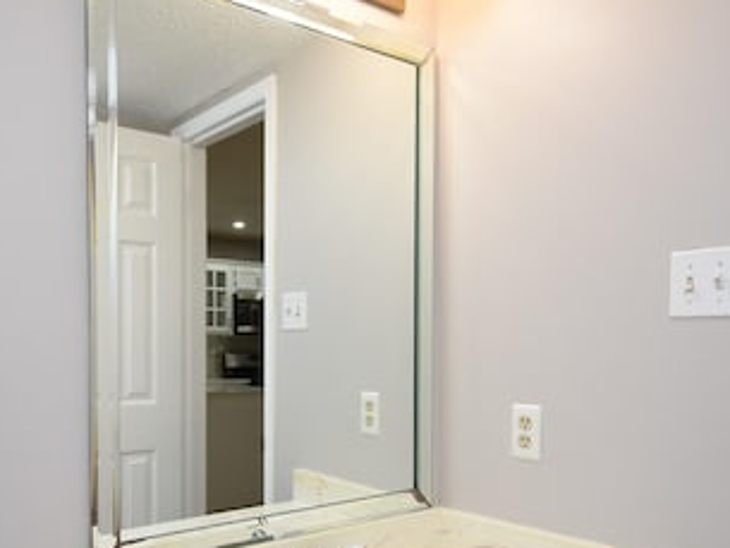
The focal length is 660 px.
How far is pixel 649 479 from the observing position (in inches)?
48.9

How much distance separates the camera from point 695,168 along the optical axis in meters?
1.26

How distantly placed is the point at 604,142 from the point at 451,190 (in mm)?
361

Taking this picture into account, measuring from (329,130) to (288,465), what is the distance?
29.8 inches

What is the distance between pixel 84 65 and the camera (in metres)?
1.11

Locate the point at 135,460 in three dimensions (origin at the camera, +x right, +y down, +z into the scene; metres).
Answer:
(-0.41, 0.33, 1.11)

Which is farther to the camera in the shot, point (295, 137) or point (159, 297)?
point (295, 137)

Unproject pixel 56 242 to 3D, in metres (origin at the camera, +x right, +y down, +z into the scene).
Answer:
(-0.51, -0.05, 1.05)

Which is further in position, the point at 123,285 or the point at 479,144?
the point at 479,144

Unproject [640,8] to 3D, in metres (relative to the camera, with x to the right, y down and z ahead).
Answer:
(0.49, -0.47, 1.36)

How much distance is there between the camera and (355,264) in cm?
157

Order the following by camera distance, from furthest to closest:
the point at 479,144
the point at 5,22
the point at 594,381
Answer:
1. the point at 479,144
2. the point at 594,381
3. the point at 5,22

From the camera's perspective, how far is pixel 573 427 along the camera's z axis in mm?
1350

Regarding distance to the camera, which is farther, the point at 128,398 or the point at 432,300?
the point at 432,300

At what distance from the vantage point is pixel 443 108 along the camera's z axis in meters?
1.66

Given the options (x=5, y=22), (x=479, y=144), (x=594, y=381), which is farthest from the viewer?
(x=479, y=144)

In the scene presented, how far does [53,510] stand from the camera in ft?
3.25

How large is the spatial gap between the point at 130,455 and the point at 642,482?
94 centimetres

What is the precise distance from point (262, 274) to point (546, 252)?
589 mm

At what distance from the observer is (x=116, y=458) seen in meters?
1.07

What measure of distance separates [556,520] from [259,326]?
0.73m

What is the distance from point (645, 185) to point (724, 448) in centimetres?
49

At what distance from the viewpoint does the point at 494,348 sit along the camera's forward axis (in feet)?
4.92
